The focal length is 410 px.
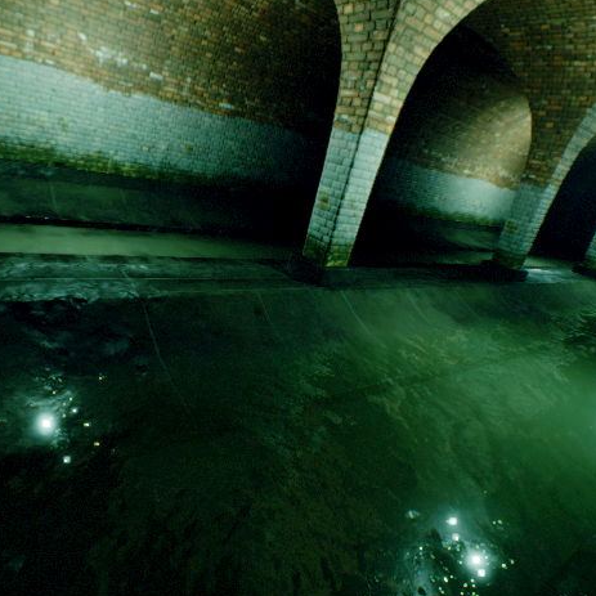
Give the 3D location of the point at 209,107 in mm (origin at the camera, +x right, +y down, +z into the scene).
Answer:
(-1899, -4046, 8214)

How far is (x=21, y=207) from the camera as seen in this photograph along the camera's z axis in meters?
5.98

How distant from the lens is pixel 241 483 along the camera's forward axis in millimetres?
2606

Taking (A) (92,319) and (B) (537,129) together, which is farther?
(B) (537,129)

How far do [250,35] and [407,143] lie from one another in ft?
20.9

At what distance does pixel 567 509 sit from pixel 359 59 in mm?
4385

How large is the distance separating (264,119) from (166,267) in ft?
20.4

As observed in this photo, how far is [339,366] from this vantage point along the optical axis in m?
4.05

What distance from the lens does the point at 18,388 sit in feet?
8.14

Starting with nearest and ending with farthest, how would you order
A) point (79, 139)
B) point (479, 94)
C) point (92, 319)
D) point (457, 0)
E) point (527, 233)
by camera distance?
point (92, 319) → point (457, 0) → point (79, 139) → point (527, 233) → point (479, 94)

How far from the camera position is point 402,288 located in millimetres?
5948

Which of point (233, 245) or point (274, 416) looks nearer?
point (274, 416)

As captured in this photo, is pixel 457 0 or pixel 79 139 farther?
pixel 79 139

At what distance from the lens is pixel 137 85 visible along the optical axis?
7156 millimetres

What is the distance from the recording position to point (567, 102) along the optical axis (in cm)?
723

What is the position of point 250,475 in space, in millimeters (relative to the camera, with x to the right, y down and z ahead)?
(-319, 1101, 2685)

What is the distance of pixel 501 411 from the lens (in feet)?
14.6

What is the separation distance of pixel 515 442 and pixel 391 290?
2349 mm

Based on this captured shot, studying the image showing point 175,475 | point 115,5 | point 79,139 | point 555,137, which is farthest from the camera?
point 555,137

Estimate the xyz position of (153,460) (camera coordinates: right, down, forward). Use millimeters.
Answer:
(-903, 987, 2552)

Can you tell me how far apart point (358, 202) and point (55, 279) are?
339 cm

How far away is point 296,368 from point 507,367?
3177mm

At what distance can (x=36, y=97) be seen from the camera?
6.27 metres
